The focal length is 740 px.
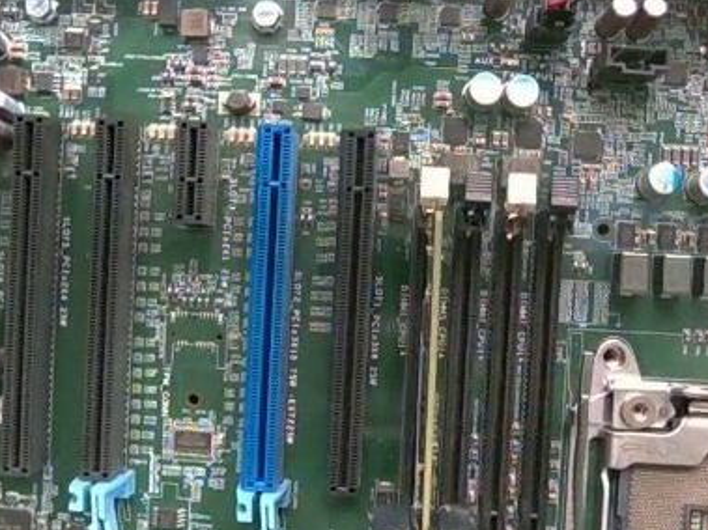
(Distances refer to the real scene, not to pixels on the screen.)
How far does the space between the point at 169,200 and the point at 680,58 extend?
136 millimetres

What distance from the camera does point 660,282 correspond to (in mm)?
182

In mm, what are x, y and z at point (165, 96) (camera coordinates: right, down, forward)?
(-48, -43, 192)

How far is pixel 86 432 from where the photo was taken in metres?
0.19

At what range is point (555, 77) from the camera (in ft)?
0.62

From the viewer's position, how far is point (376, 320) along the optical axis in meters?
0.19

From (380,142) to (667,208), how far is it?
7.5cm

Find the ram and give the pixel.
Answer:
(434, 396)

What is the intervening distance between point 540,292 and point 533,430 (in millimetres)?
35

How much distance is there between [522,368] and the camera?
0.18 metres

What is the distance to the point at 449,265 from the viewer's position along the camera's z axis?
187 millimetres

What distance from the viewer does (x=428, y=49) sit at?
7.47 inches

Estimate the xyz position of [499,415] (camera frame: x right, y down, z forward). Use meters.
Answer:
(0.037, 0.038, 0.185)

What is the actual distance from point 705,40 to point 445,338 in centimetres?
10.1

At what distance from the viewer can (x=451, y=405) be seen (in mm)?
186
